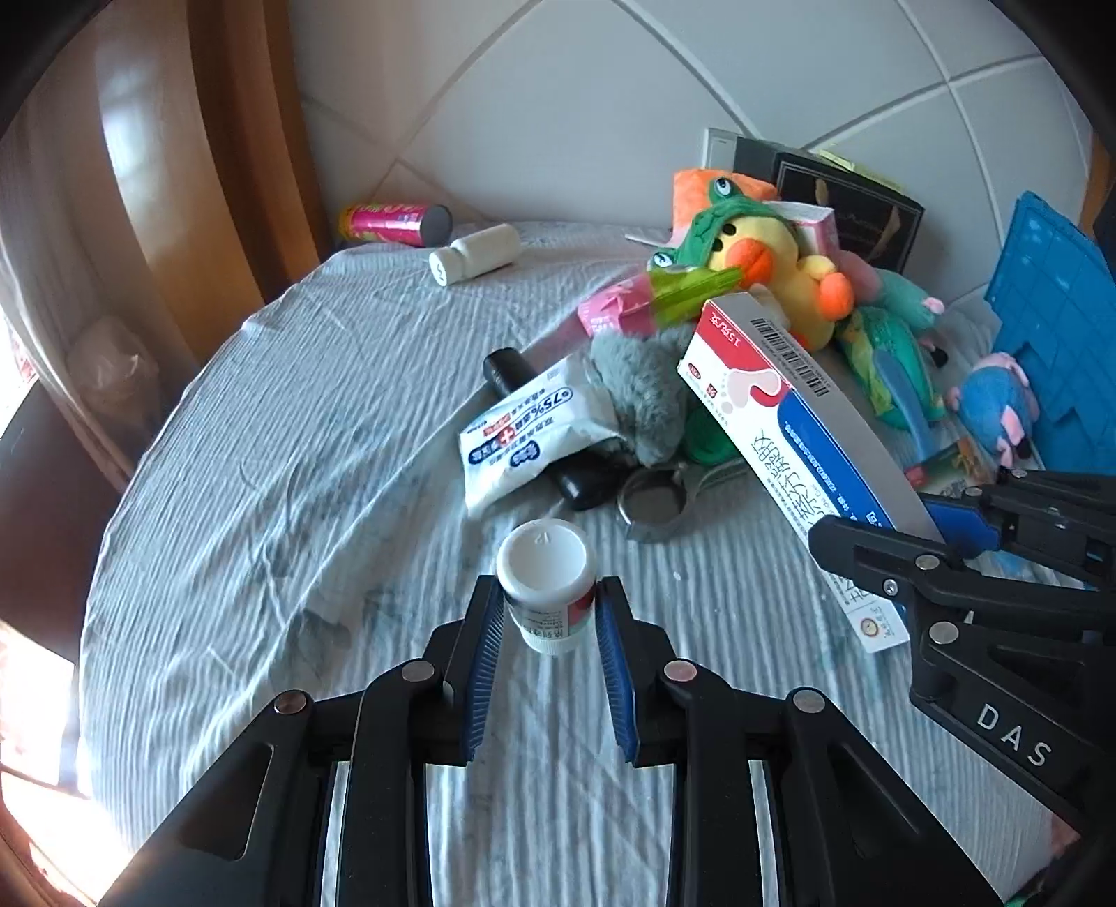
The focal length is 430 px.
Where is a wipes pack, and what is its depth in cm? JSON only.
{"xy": [559, 414], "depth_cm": 24.5}
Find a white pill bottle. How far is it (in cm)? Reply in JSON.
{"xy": [544, 565], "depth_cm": 11.2}
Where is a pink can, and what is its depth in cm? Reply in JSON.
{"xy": [416, 225], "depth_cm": 50.6}
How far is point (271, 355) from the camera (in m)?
0.410
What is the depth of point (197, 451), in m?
0.324
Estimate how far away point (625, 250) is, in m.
0.522
